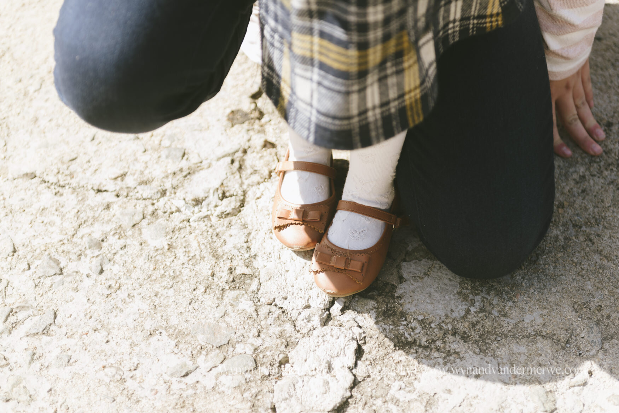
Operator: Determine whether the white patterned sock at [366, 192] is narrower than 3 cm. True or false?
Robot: False
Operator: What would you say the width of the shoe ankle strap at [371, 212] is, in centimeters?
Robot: Roughly 1.3 cm
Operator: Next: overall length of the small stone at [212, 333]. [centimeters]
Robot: Roughly 4.6 cm
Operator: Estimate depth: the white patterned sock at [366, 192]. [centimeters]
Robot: Roughly 65.7 cm
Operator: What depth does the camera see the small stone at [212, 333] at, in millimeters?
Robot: Roughly 636 mm
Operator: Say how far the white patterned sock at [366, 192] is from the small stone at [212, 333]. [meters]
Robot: Roughly 0.249 m
